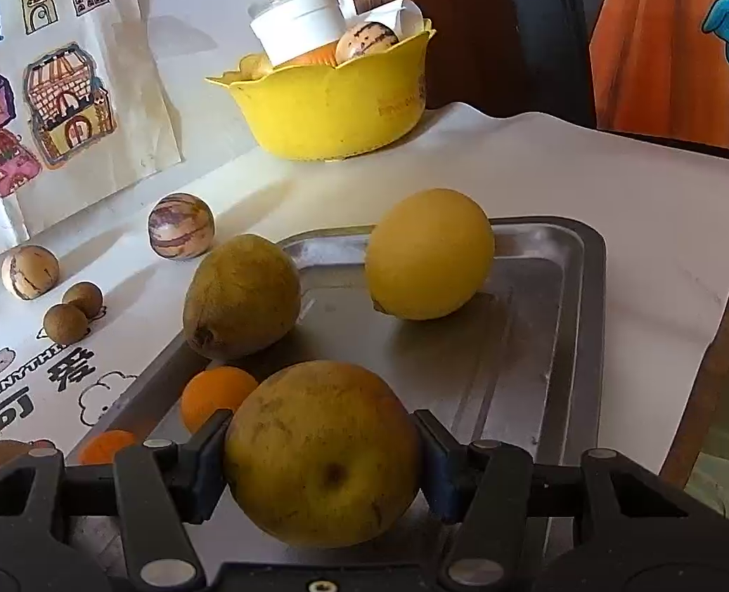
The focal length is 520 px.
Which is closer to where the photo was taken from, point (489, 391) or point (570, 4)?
Point (489, 391)
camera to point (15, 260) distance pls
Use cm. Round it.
35 centimetres
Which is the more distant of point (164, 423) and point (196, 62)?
Point (196, 62)
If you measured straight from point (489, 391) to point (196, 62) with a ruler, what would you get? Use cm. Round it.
45 centimetres
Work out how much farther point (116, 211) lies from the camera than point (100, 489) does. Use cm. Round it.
37 centimetres
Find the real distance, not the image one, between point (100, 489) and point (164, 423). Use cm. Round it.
15 centimetres
